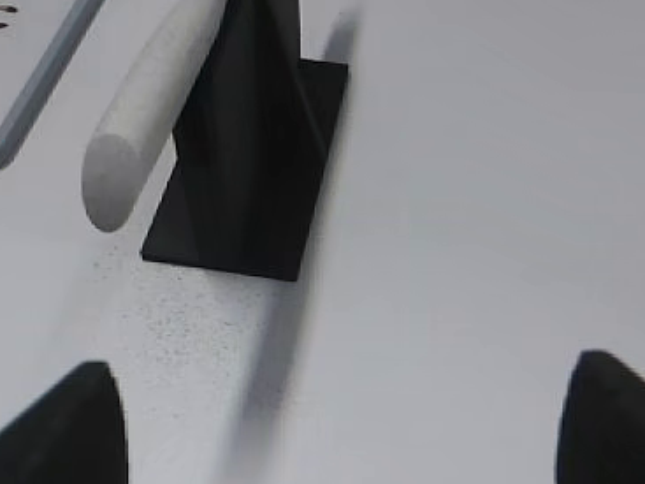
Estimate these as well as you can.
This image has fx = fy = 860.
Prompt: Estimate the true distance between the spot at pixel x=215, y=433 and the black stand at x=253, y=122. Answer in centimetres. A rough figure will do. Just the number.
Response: 15

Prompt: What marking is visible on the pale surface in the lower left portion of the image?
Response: Small dark specks

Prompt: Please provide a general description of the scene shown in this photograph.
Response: A black object with a flat, four-sided base stands on a pale, smooth surface, with a light grey rod-like piece extending beside its upright part. A thin grey bar is partly visible at the upper left. Two dark gripper fingers appear at the lower corners of the view.

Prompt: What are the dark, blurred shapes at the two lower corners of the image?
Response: Gripper fingers

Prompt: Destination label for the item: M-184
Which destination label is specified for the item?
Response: M-184

